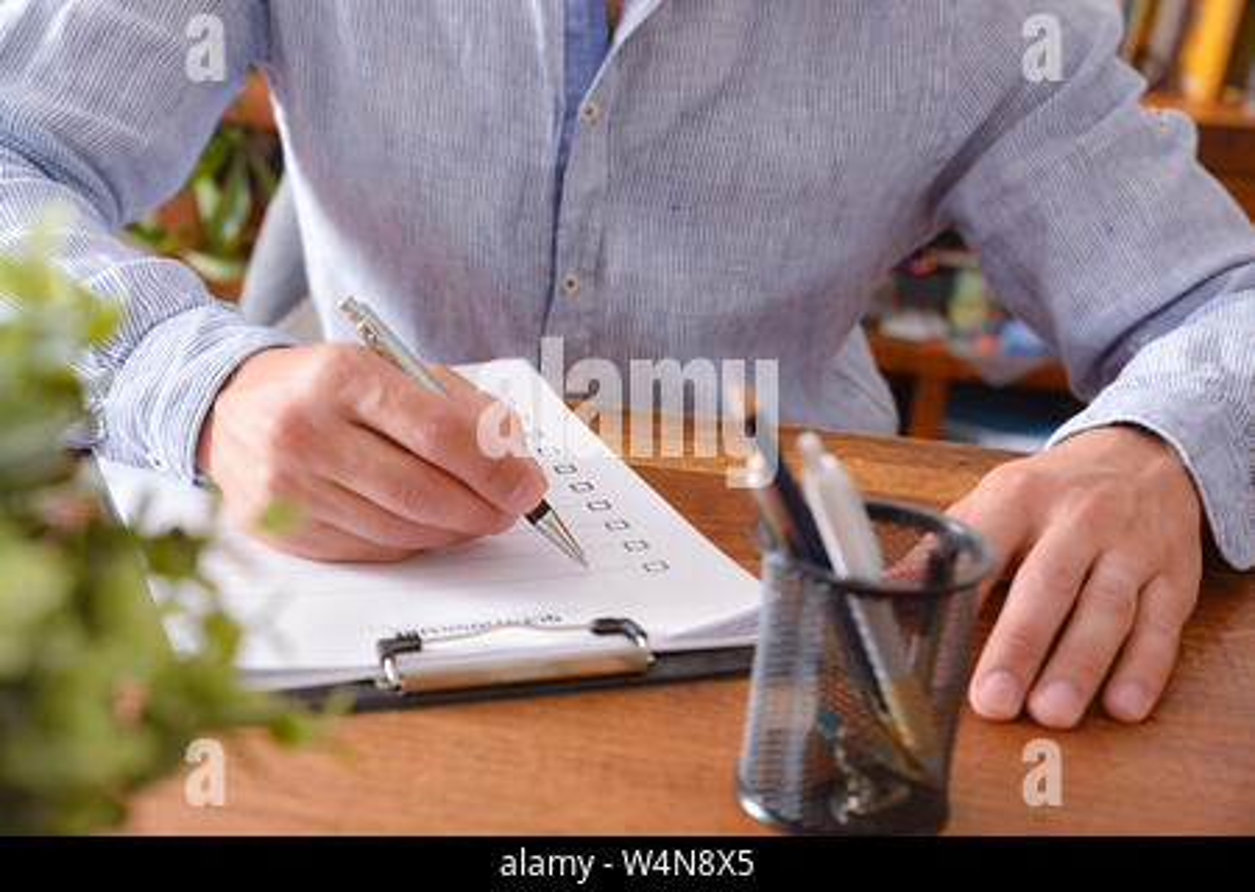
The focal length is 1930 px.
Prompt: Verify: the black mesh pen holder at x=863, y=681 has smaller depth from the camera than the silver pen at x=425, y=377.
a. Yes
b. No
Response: a

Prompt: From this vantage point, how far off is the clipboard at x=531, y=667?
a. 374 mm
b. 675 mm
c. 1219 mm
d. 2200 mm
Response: b

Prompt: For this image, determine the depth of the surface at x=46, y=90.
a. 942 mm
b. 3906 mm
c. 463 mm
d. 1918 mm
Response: a

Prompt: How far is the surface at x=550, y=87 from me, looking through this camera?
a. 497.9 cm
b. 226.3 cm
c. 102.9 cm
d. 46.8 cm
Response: c

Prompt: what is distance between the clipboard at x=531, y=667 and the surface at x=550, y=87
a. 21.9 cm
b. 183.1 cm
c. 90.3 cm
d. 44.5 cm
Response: d

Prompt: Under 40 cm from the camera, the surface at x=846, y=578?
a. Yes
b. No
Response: b

